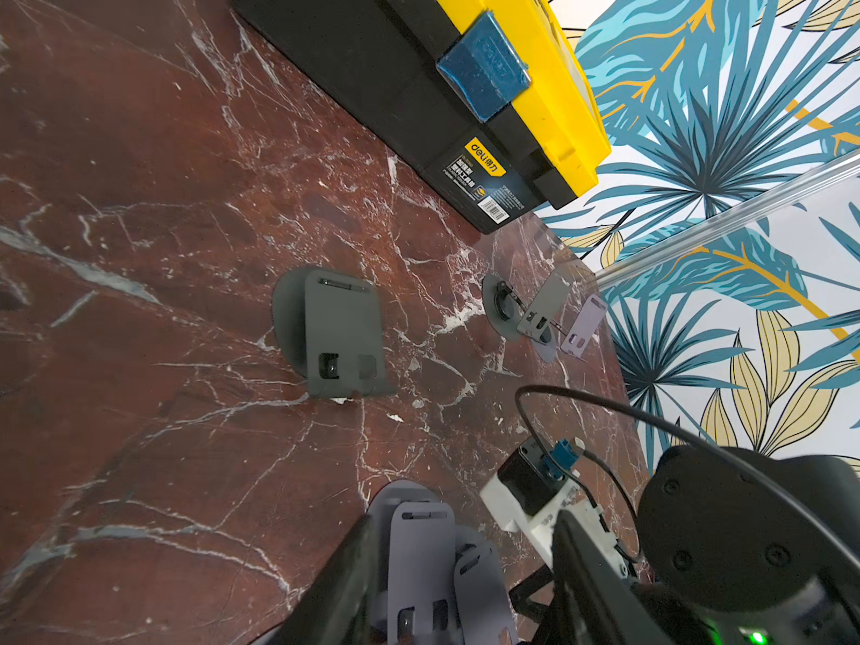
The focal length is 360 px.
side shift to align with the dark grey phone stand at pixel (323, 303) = 9.3cm to the left
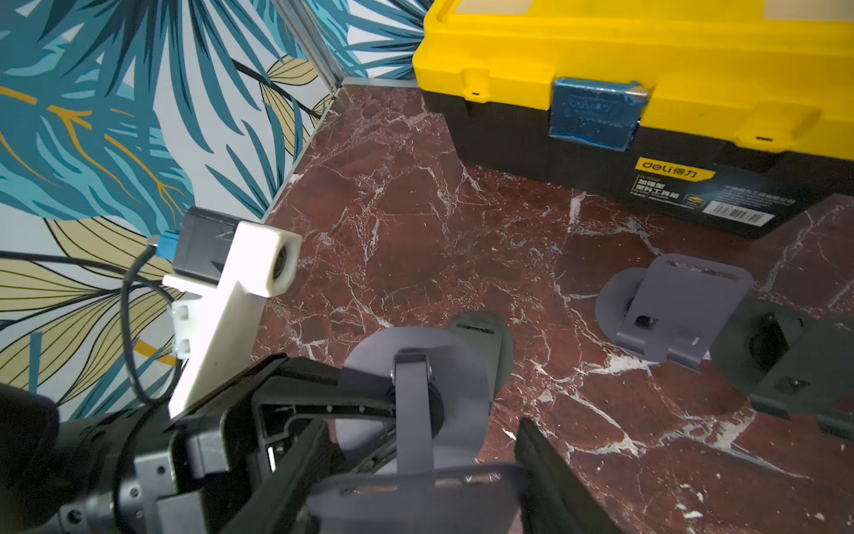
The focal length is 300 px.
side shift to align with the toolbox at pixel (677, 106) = 17.4cm to the right
